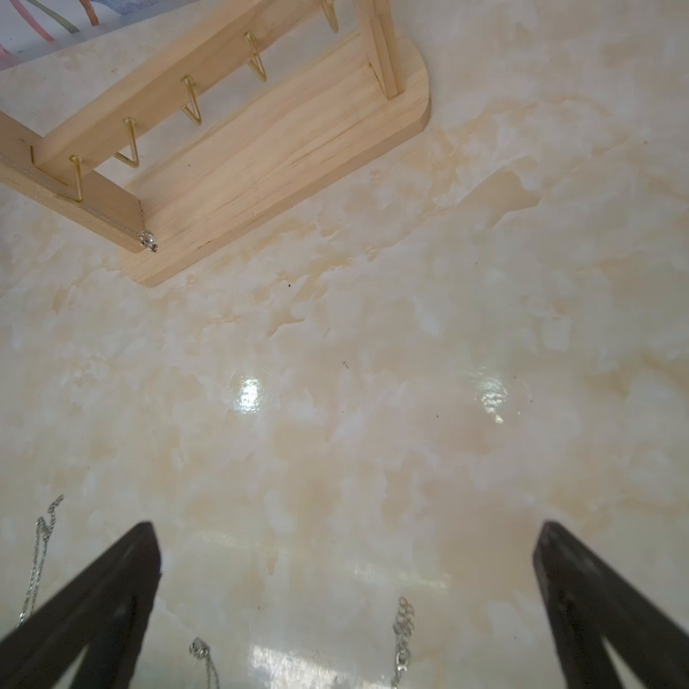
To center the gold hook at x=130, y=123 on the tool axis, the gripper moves 11.9 cm to the left and 8.8 cm up.
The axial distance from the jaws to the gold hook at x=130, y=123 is 17.1 cm.
